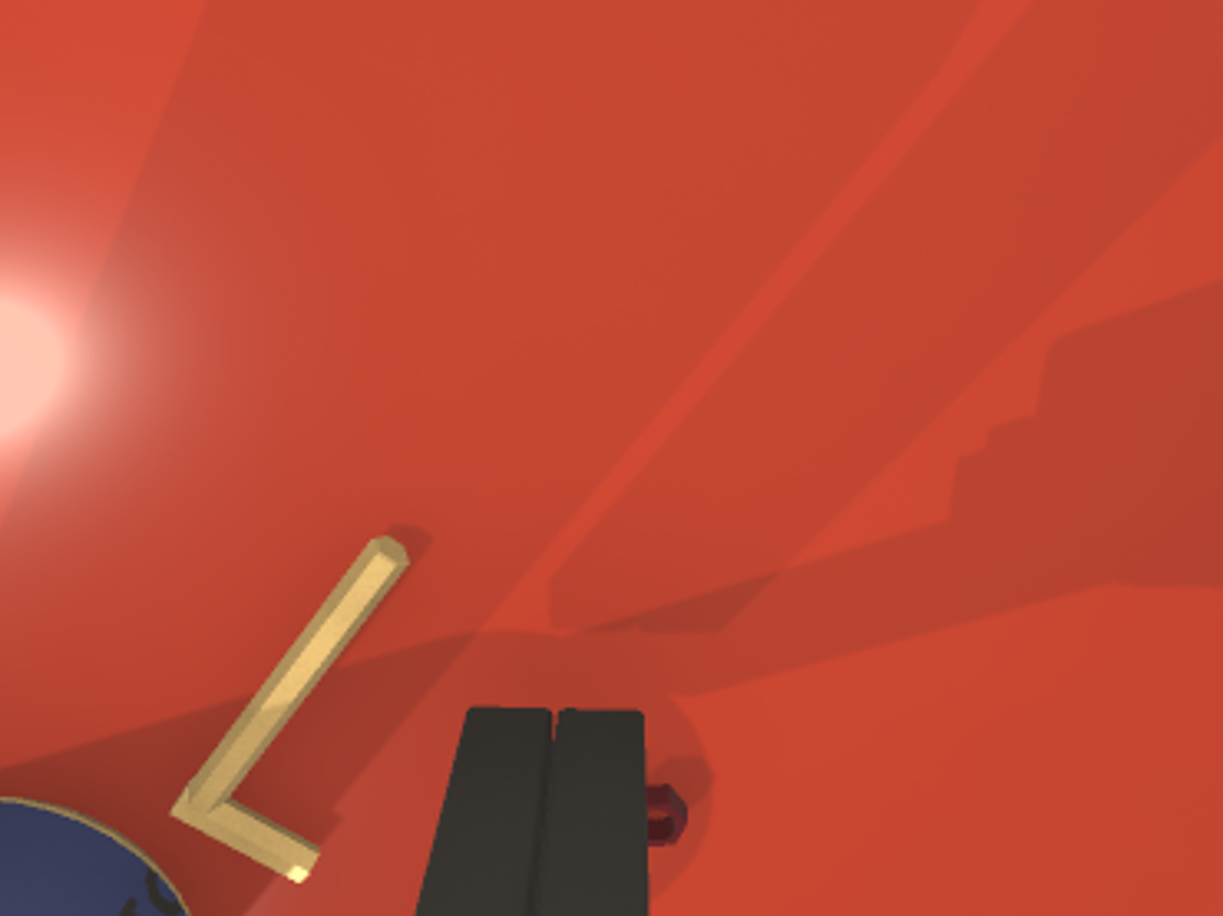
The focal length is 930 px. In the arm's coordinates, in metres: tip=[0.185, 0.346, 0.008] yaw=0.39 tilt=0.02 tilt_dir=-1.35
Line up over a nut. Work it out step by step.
Nut: at (669, 825)
Where the gripper would land: (560, 685)
Error right in the picture ~ 0.020 m
Error up in the picture ~ -0.028 m
Picture right, in the arm's axes = (cos(yaw), sin(yaw)) = (cos(0.39), sin(0.39)) = (0.925, 0.380)
Picture up, in the arm's axes = (-sin(yaw), cos(yaw)) = (-0.380, 0.925)
Move = error right * picture right + error up * picture up = 0.020 * (0.925, 0.380) + (-0.028) * (-0.380, 0.925) = (0.029, -0.018) m
Target = tip + move = (0.185, 0.346) + (0.029, -0.018) = (0.214, 0.328) m
Length of the move = sqrt(0.029**2 + (-0.018)**2) = 0.034 m
Already lined up (within 0.02 m)? 0.034 >= 0.02, so no
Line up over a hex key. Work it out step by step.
Hex key: at (272, 709)
Where the gripper would land: (560, 685)
Error right in the picture ~ -0.048 m
Error up in the picture ~ -0.001 m
Picture right, in the arm's axes = (cos(yaw), sin(yaw)) = (cos(0.39), sin(0.39)) = (0.925, 0.380)
Picture up, in the arm's axes = (-sin(yaw), cos(yaw)) = (-0.380, 0.925)
Move = error right * picture right + error up * picture up = -0.048 * (0.925, 0.380) + (-0.001) * (-0.380, 0.925) = (-0.044, -0.019) m
Target = tip + move = (0.185, 0.346) + (-0.044, -0.019) = (0.141, 0.327) m
Length of the move = sqrt((-0.044)**2 + (-0.019)**2) = 0.048 m
Already lined up (within 0.02 m)? 0.048 >= 0.02, so no
